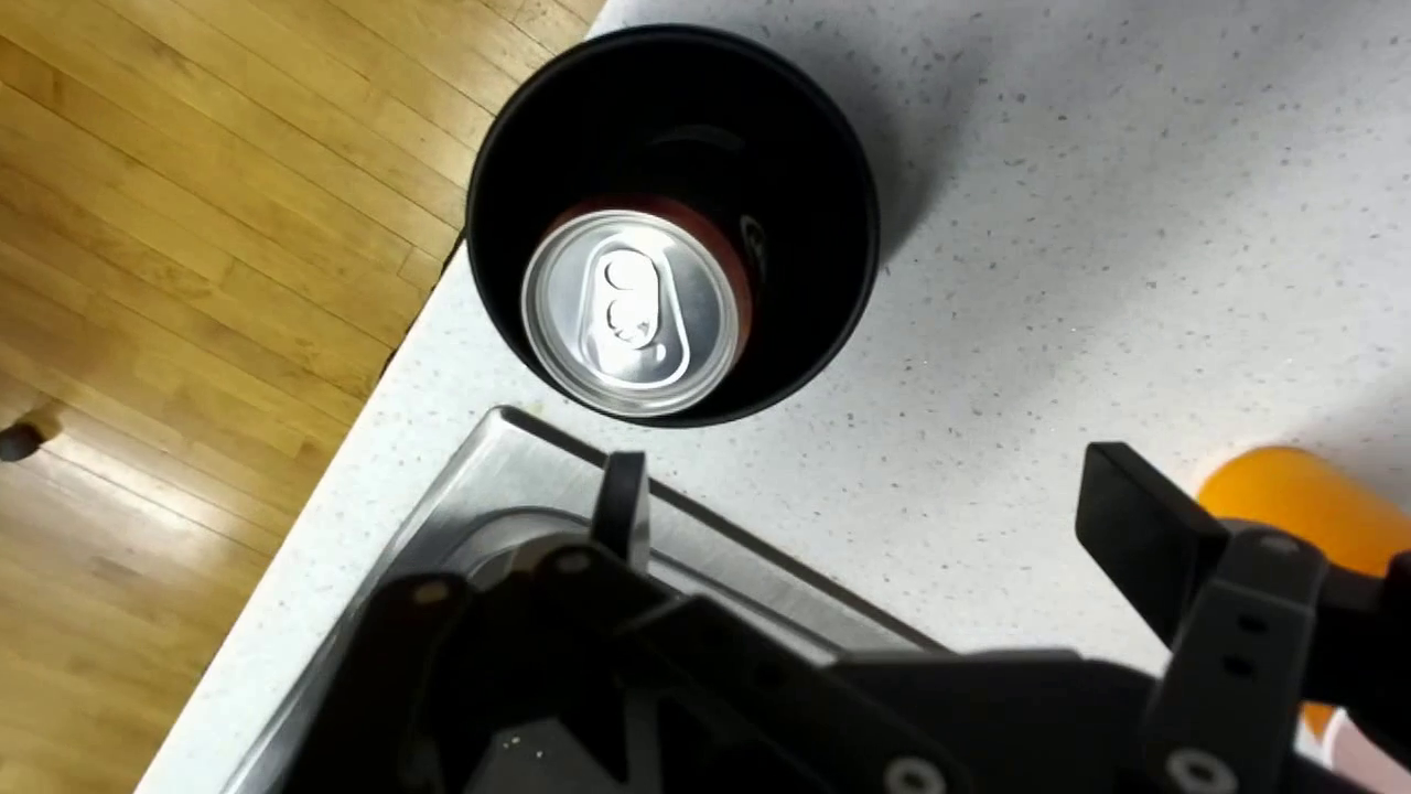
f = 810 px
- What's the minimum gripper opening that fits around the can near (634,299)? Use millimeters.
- 58 mm
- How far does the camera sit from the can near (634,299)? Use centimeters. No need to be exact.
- 19 cm
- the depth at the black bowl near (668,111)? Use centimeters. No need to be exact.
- 26 cm
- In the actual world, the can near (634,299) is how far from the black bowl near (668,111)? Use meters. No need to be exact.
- 0.09 m
